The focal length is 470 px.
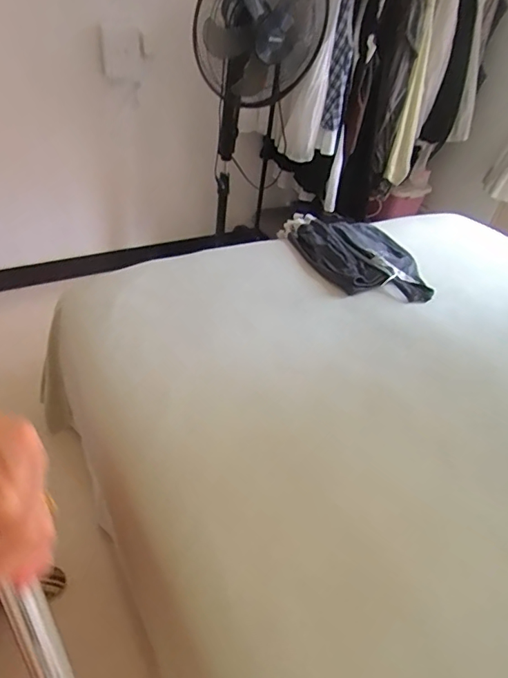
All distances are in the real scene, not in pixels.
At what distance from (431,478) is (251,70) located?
125.4cm

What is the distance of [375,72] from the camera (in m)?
1.589

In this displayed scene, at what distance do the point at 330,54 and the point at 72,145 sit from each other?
1.002 m

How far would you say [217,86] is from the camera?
146.0 centimetres

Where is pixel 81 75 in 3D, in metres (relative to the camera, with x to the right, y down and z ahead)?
(-0.621, -0.945, 1.701)

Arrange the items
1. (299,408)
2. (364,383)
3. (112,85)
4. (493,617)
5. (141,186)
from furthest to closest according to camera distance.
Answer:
(141,186)
(112,85)
(364,383)
(299,408)
(493,617)

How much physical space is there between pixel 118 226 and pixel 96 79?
0.527m

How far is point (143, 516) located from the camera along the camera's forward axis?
2.440 ft

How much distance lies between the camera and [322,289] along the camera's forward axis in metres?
1.269

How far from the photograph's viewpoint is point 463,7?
1539 mm

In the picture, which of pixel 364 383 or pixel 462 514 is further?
pixel 364 383

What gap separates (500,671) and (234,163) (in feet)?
5.461

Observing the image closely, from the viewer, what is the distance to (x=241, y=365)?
1048mm

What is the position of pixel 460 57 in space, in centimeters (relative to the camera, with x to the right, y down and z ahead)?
(69.1, -94.4, 159.0)

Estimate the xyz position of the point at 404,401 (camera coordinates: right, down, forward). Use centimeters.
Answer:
(31.2, 12.9, 97.9)

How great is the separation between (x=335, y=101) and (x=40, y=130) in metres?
1.106

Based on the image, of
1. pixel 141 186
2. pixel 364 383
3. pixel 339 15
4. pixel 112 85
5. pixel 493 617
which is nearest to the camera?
pixel 493 617

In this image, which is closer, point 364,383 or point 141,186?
point 364,383

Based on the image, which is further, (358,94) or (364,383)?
(358,94)

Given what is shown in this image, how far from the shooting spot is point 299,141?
1657 mm

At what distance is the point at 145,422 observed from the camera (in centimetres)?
87.6

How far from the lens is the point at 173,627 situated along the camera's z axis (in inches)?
26.37

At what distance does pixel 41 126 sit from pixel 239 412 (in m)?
1.518
